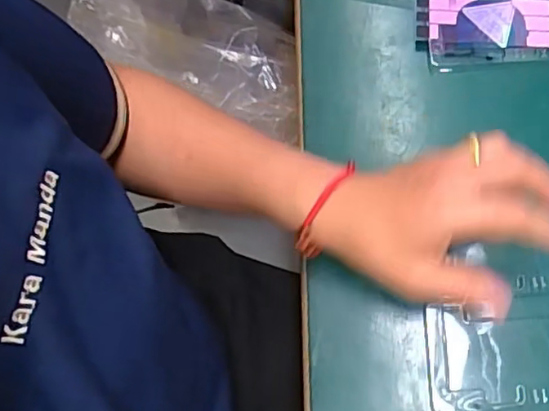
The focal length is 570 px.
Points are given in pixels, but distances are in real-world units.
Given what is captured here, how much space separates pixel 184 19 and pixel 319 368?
677mm

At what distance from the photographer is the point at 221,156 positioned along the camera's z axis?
0.382m

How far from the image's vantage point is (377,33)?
1.477 feet

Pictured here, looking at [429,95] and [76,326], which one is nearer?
[76,326]

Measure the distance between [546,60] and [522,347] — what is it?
22.7 centimetres

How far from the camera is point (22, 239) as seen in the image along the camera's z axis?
0.256 m

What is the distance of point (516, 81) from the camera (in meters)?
0.414

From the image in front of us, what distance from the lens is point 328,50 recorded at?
45.3 cm

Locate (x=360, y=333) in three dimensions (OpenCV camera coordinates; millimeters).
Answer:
(61, 88, 383)

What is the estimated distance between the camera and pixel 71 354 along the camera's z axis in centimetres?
26.7

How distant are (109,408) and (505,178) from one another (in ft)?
0.765

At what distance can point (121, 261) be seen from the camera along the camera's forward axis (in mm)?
296

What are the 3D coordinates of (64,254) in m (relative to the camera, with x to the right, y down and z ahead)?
(-0.085, 0.021, 0.270)

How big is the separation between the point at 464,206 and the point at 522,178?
0.039m

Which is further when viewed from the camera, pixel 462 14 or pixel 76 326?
pixel 462 14

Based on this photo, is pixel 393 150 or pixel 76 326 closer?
pixel 76 326

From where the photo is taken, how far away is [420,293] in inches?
13.05

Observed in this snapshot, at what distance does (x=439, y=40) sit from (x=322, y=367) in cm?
26.2

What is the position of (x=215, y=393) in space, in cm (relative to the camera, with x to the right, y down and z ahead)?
(-3.6, 13.1, 41.2)

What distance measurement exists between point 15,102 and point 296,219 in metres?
0.157

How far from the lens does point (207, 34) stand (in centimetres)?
90.0
